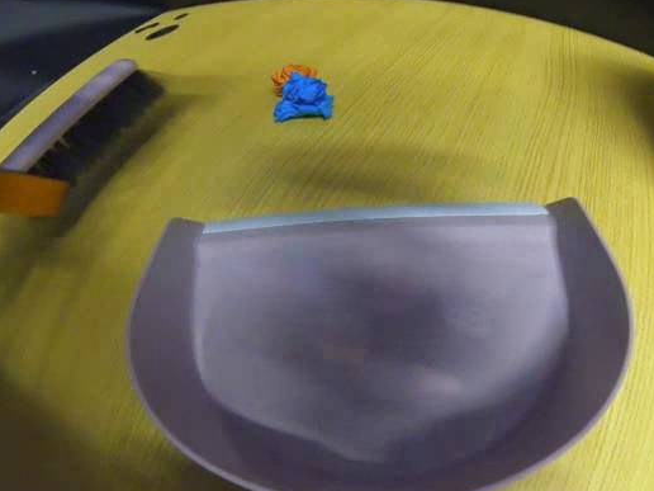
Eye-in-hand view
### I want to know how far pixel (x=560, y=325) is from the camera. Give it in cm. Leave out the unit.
15.0

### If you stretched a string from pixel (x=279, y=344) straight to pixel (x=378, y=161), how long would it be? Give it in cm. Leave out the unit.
14.3

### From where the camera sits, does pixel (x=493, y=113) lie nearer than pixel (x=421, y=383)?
Nope.

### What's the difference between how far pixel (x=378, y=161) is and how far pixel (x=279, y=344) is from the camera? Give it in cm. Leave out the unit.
7.7

